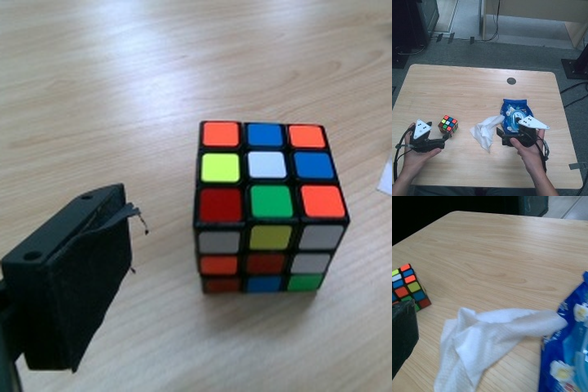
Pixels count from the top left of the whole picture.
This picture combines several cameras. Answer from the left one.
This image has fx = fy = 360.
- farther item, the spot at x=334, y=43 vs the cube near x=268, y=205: The spot at x=334, y=43
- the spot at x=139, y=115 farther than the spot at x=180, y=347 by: 102 millimetres
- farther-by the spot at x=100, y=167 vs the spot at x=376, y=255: 51 millimetres
